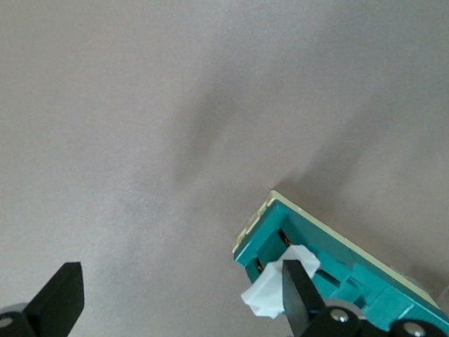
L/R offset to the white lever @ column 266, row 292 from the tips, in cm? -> right by 4.1 centimetres
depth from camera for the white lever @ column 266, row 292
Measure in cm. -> 16.4 centimetres
